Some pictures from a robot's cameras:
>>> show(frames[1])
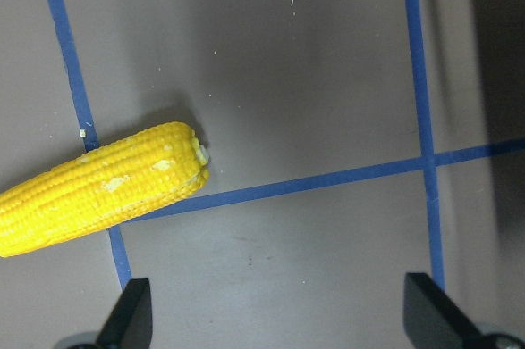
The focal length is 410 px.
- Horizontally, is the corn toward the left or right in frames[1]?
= left
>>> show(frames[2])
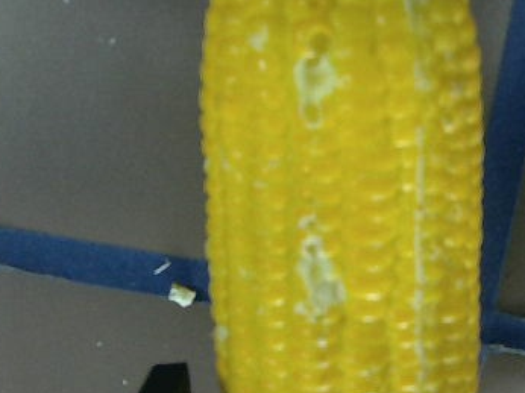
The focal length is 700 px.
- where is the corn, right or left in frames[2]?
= right
